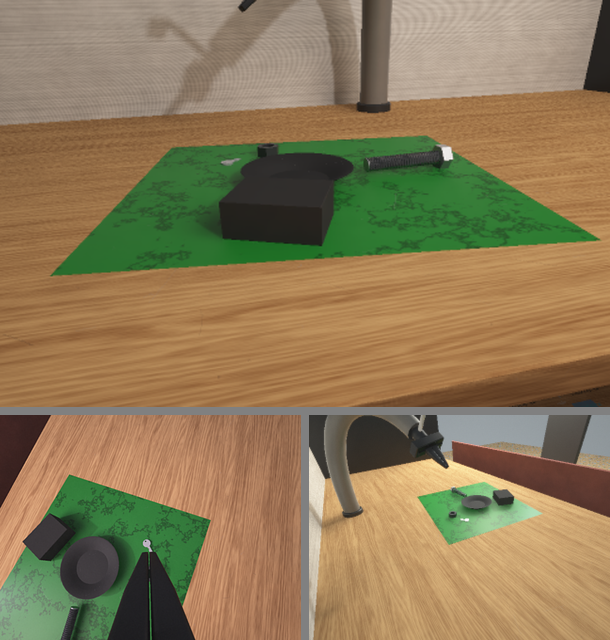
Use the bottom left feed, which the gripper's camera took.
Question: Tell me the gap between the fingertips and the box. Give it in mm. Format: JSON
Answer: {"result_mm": 335}

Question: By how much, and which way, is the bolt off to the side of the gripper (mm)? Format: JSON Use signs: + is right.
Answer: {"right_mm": -173}

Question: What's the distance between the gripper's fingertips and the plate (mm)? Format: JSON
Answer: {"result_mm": 281}

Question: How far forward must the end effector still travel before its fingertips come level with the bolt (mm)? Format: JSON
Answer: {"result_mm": 53}

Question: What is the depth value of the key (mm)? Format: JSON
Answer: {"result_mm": 394}

